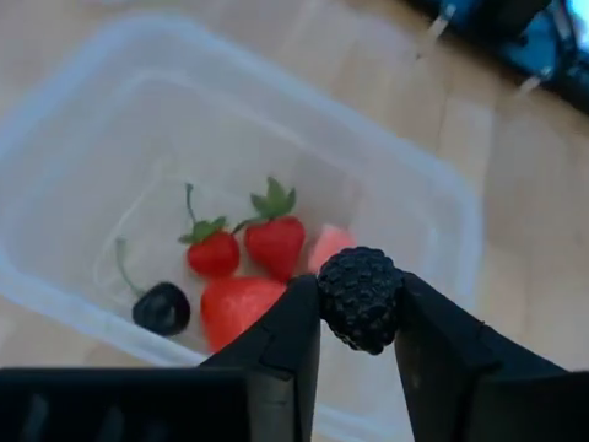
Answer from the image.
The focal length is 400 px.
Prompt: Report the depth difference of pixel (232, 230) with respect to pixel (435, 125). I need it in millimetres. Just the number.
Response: -91

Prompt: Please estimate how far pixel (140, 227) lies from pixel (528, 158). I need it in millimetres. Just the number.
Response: 314

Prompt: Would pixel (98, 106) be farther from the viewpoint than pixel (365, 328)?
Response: Yes

